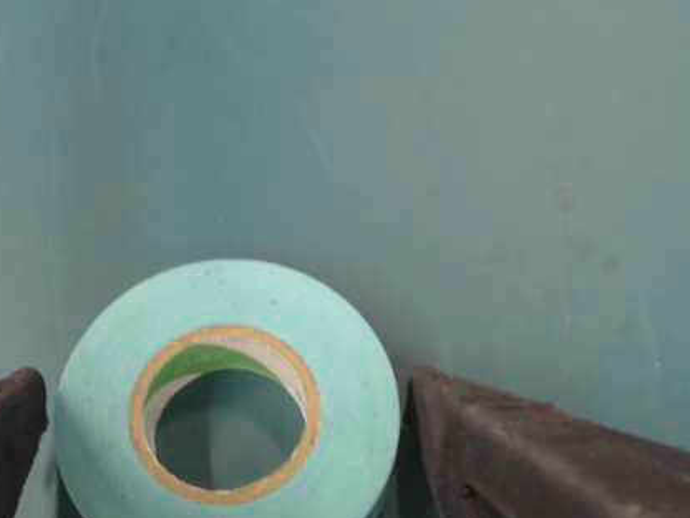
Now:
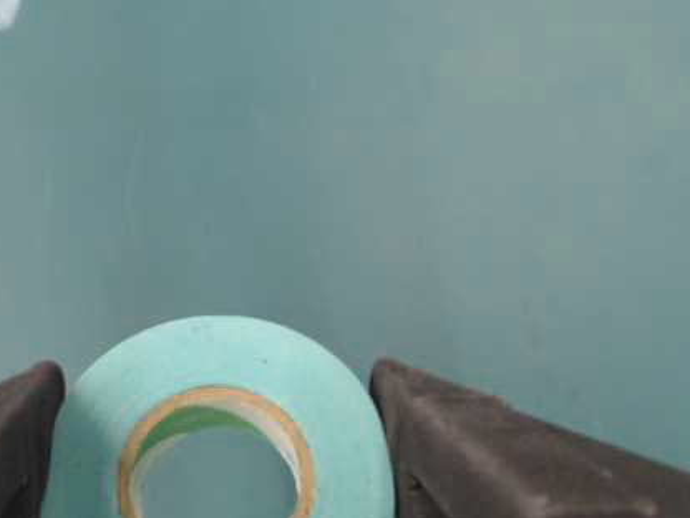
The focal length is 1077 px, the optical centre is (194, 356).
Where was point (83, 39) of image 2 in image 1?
out of view
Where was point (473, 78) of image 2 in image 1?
out of view
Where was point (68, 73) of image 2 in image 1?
out of view
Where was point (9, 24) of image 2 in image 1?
out of view
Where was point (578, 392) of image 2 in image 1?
[618, 261]
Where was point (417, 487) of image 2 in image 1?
on the gripper
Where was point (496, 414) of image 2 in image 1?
on the gripper
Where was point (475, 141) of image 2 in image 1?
out of view
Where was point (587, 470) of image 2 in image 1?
on the gripper
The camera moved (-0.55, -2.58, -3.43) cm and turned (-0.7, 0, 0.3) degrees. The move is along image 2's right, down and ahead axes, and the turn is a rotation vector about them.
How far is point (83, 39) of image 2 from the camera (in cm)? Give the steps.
Same point in image 1: out of view, so can't triangulate
Estimated depth ≈ 26.6 cm
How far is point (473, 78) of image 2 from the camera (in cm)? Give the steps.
Same point in image 1: out of view, so can't triangulate
Estimated depth ≈ 24.7 cm
